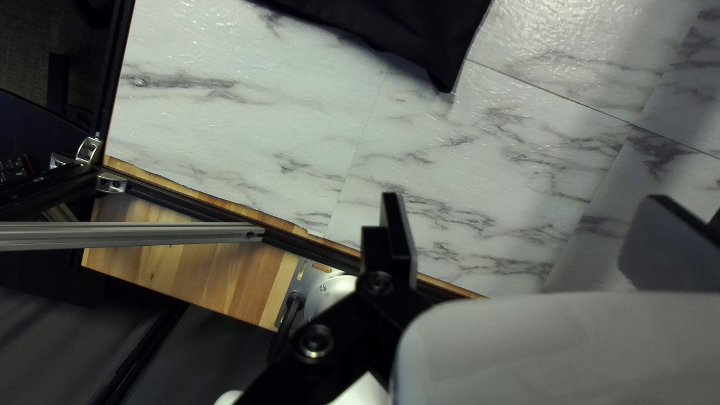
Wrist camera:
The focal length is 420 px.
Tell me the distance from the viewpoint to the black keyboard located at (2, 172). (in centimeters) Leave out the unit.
71.9
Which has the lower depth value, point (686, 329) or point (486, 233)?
point (686, 329)
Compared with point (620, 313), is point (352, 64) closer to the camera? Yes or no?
no
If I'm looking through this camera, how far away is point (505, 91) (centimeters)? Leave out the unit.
51.3
